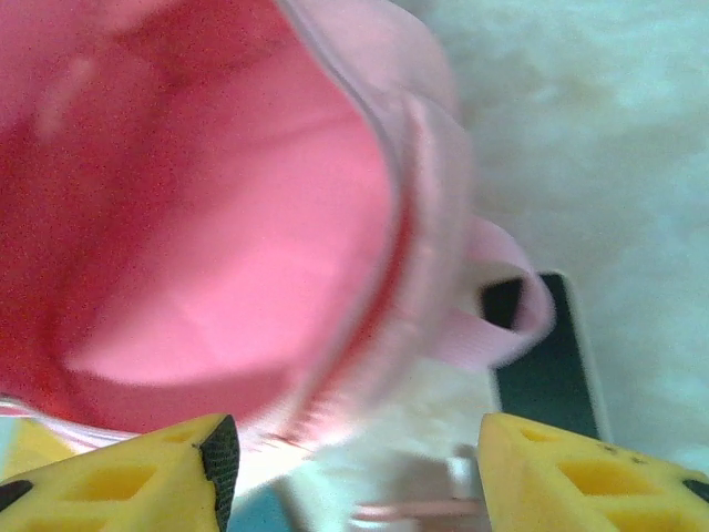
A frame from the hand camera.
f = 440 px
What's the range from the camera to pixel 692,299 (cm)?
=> About 21.1cm.
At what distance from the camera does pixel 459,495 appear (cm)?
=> About 23.3cm.
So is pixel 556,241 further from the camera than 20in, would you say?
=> No.
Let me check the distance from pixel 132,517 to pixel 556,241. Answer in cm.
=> About 24.7cm.
